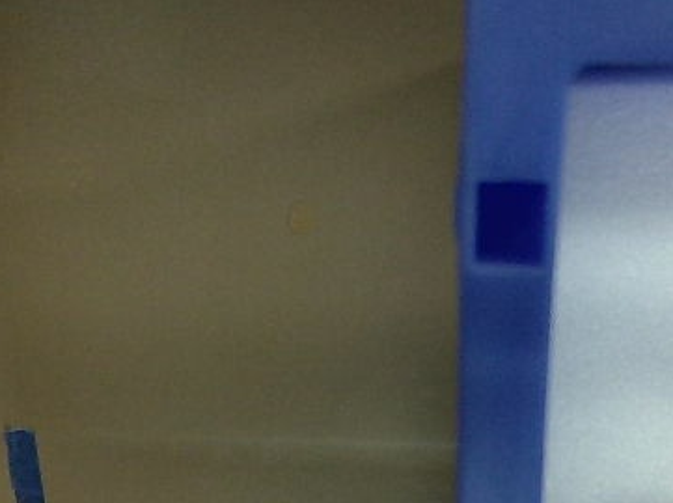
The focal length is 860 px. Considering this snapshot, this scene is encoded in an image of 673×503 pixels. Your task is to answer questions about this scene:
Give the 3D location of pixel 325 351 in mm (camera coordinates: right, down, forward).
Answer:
(-3, 30, 258)

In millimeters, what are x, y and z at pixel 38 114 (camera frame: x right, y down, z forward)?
(-83, -38, 252)

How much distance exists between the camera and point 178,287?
259 mm

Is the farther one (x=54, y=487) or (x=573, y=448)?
(x=54, y=487)

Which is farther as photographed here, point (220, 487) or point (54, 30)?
point (220, 487)

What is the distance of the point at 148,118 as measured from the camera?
0.248 metres

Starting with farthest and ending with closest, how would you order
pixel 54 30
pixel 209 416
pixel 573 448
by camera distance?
1. pixel 209 416
2. pixel 54 30
3. pixel 573 448

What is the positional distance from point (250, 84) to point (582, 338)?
0.112 meters

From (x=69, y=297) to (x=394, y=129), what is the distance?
110 mm

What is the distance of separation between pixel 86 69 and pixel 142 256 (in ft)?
0.176

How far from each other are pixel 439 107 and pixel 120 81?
0.088 metres

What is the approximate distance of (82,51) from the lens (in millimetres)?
246

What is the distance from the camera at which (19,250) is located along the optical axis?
10.35 inches

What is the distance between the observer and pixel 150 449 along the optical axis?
0.897 feet

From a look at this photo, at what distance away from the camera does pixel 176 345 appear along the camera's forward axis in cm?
26.4

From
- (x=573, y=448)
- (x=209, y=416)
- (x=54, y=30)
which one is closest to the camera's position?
(x=573, y=448)

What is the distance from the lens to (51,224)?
26.0cm

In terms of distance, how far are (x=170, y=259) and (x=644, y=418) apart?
0.141m

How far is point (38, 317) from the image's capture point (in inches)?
10.53

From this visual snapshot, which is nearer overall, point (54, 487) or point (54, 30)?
point (54, 30)

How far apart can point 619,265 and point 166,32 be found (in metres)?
0.135

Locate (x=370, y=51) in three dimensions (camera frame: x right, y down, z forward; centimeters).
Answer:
(0.9, -5.3, 23.6)

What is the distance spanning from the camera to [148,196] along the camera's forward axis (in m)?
0.253
